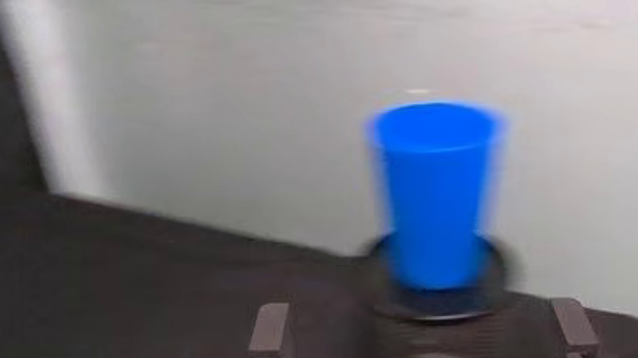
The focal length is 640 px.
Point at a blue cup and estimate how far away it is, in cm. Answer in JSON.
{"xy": [436, 246], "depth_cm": 30.5}
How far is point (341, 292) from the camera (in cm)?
46.6
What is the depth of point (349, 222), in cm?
87.8
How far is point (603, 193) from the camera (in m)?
0.724
